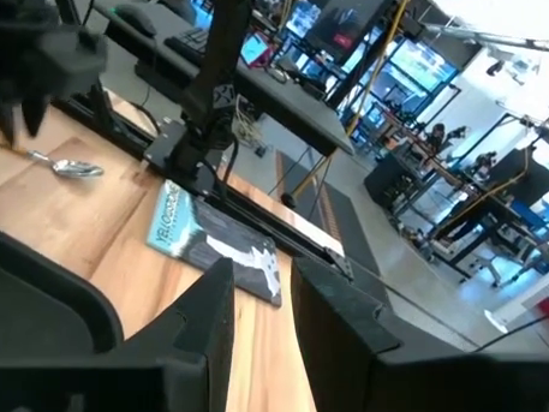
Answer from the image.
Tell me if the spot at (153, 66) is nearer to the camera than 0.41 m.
Nope.

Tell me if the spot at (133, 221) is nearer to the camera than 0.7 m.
Yep.

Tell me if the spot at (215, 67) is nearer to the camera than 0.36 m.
Nope.

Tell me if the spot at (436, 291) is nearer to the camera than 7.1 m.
Yep.

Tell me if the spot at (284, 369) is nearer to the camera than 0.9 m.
Yep.

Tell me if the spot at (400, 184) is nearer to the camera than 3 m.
Nope.

